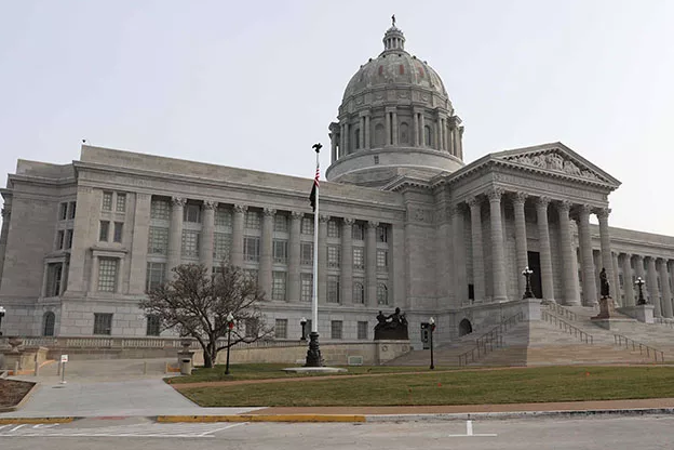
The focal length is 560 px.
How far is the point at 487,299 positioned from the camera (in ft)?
189

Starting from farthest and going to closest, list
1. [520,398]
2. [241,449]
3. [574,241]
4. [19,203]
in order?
[574,241]
[19,203]
[520,398]
[241,449]

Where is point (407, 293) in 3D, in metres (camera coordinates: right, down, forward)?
(8.18, 7.91, 63.02)

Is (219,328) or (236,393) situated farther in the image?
(219,328)

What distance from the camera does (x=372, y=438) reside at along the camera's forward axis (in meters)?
11.0

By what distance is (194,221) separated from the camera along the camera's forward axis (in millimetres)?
58607

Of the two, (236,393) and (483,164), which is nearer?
(236,393)

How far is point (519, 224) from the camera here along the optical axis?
187 ft

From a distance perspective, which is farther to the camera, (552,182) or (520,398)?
(552,182)

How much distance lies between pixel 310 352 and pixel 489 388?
56.5 ft

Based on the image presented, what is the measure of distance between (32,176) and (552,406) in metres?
55.5

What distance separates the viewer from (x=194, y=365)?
41403 mm

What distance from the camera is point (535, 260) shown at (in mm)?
63169

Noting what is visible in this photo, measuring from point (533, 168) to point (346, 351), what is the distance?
29115 millimetres

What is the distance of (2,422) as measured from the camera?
53.3ft

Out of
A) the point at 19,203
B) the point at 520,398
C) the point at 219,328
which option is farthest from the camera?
the point at 19,203

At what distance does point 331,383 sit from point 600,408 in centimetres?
1276

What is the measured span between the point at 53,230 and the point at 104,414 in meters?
45.1

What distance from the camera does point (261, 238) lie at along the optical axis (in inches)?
2354

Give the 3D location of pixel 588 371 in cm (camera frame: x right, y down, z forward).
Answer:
(1201, 700, 2537)

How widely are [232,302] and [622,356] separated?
27.4 meters

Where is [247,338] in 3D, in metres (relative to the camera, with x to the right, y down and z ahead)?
(-7.50, 9.65, 47.60)

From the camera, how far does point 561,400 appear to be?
1499 centimetres
